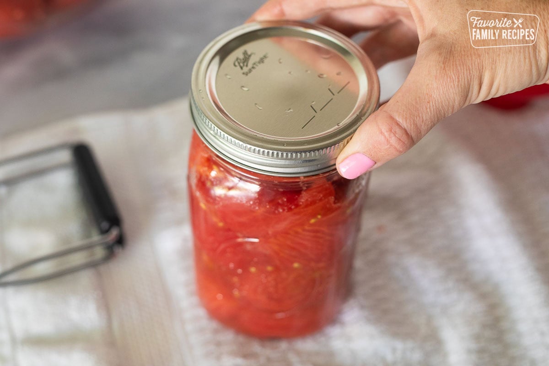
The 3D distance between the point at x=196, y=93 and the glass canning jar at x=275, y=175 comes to 5.8 cm.
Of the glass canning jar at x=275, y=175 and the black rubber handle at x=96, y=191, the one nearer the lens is the glass canning jar.
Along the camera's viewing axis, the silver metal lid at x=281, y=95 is 41.1 cm out.
